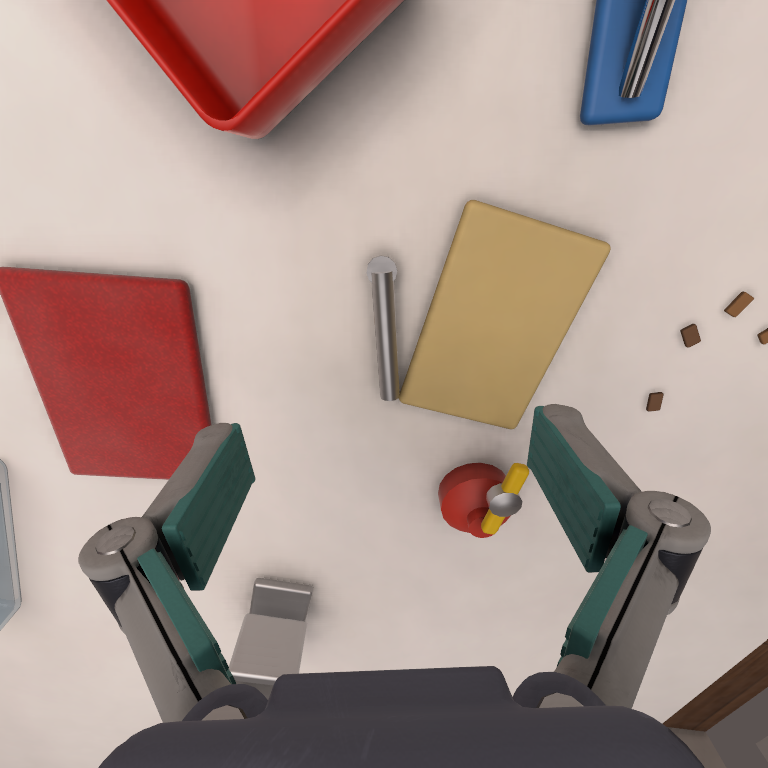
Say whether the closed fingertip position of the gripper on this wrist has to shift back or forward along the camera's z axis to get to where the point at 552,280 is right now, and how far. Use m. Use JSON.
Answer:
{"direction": "forward", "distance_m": 0.071}

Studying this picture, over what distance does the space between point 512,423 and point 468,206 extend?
132 mm

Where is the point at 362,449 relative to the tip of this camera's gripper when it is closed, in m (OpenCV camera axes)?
(-0.016, 0.025, 0.133)

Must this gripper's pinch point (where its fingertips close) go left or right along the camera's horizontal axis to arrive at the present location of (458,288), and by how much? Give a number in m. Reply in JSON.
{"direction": "right", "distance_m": 0.038}

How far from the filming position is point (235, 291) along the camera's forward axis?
0.216 m

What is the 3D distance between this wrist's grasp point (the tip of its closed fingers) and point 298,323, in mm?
117

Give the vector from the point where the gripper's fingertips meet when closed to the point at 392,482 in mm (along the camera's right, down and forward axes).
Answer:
(5, 51, 148)

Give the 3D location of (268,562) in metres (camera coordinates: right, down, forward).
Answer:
(-0.095, 0.147, 0.323)

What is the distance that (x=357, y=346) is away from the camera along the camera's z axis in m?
0.232

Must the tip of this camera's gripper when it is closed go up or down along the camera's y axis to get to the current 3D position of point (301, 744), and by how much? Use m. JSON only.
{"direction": "down", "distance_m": 0.021}

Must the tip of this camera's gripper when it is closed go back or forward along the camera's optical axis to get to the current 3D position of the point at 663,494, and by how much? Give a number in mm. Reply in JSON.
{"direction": "back", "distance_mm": 45}

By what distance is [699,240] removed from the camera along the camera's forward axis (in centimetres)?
20.5

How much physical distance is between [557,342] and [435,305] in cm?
7.4

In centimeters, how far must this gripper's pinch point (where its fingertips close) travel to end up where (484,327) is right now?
11.2

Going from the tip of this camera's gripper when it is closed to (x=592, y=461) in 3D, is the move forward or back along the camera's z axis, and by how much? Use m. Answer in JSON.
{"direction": "back", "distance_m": 0.034}

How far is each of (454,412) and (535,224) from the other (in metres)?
0.114

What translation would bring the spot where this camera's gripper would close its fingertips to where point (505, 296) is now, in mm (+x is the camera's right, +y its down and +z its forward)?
(64, -67, 75)

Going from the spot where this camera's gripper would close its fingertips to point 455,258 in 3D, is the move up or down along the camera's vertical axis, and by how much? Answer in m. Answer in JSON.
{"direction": "up", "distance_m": 0.084}

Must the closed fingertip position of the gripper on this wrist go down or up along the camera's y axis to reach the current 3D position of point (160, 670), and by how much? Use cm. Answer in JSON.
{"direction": "down", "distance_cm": 3.1}

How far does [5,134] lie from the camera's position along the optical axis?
18.1 cm
